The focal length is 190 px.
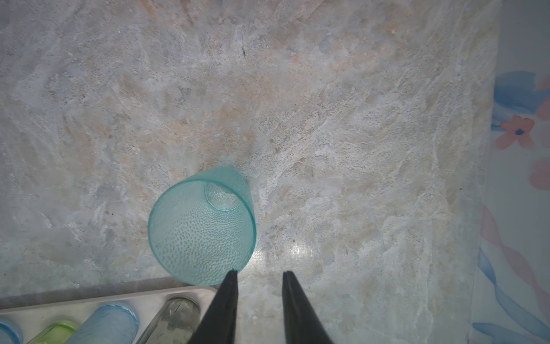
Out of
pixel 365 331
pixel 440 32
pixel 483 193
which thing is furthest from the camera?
pixel 365 331

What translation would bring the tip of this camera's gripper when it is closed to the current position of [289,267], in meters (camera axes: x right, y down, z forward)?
(0.038, 0.079, 0.185)

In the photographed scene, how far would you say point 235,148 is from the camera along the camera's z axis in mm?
249

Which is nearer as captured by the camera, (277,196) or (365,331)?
(277,196)

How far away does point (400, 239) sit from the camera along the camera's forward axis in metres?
0.278

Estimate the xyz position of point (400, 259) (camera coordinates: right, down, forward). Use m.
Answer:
(0.203, 0.121, 0.284)

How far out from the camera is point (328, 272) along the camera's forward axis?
0.284m

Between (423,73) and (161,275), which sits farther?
(161,275)

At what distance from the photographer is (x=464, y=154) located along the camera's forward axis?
0.259 metres

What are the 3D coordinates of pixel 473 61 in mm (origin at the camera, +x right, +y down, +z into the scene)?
(262, -128, 240)

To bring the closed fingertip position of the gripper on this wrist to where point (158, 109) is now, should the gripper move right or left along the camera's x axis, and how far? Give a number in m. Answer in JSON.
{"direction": "left", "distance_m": 0.129}

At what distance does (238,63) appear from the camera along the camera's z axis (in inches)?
9.13

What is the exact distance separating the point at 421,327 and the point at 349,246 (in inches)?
7.21

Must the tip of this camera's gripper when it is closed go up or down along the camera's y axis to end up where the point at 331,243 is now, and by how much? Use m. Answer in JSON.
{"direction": "down", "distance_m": 0.044}

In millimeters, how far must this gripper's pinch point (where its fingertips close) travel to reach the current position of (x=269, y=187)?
167

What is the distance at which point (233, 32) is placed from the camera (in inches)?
8.90

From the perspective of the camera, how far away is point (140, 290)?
0.916 feet

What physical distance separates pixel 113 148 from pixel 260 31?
0.225m

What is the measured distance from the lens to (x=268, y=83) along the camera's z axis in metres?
0.237

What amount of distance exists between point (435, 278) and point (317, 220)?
0.679 feet

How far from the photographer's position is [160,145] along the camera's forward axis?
0.246m

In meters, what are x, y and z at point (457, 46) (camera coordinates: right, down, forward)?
(0.239, -0.144, 0.236)

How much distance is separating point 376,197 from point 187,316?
0.294 m

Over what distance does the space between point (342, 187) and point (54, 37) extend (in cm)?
38.6

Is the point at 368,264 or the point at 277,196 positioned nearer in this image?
the point at 277,196

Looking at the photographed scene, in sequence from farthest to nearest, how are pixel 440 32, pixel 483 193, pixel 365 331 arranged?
pixel 365 331 → pixel 483 193 → pixel 440 32

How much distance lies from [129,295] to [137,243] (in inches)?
2.81
